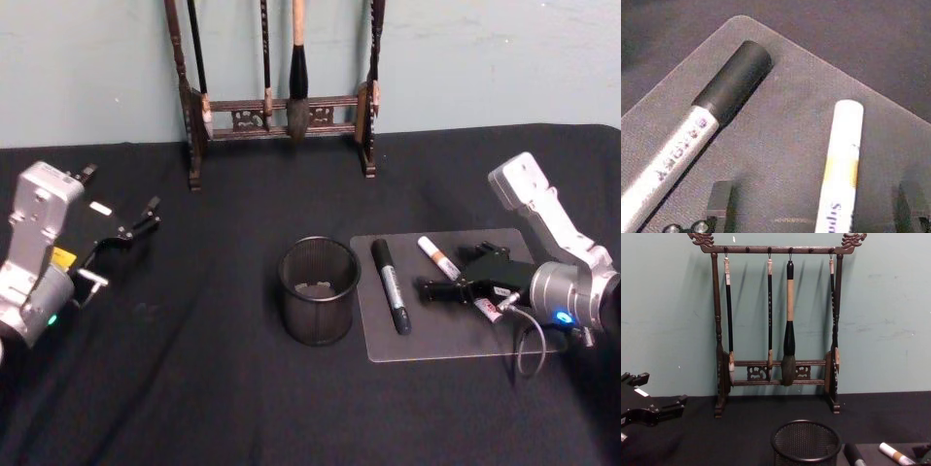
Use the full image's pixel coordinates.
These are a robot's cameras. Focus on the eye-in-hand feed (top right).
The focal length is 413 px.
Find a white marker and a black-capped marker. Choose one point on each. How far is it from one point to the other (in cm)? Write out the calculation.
White marker: pixel (834, 180), depth ≈ 17.9 cm
Black-capped marker: pixel (665, 167), depth ≈ 18.1 cm
Gap across the image ≈ 7.5 cm
Depth gap = 18.1 - 17.9 = 0.2 cm
Total distance = √(gap across the image² + depth gap²) = √(7.5² + 0.2²) = 7.5 cm
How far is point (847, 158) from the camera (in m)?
0.18
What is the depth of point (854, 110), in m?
0.20
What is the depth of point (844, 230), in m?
0.17
